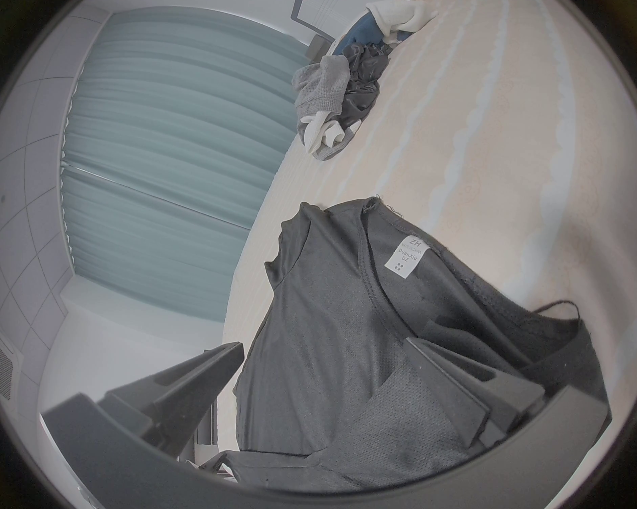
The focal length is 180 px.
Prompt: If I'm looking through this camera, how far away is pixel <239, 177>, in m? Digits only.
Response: 1.392

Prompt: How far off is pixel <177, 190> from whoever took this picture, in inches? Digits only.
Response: 49.6

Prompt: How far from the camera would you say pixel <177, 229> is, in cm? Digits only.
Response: 143.9

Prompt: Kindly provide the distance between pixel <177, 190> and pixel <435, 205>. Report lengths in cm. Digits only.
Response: 185.6

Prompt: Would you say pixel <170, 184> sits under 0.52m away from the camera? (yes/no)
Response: No.

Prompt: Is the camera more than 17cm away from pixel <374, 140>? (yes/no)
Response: Yes.

